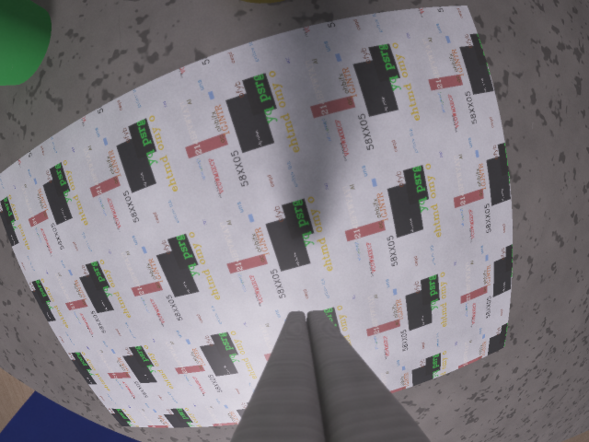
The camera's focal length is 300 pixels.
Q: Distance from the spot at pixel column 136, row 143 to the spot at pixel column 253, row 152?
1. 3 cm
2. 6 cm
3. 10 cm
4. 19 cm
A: 2
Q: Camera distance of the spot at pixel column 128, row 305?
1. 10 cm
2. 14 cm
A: 2
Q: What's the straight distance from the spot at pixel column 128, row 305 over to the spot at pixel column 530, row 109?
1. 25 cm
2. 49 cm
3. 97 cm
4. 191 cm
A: 1
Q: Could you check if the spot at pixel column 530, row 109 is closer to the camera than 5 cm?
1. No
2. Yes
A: 1
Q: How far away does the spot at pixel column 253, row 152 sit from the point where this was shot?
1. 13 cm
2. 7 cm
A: 1
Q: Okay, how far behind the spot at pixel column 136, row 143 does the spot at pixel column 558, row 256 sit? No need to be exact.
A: 2 cm.
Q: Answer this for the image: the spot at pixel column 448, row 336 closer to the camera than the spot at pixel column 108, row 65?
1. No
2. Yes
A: 1
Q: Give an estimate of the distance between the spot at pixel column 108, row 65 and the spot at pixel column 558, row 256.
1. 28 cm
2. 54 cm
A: 1
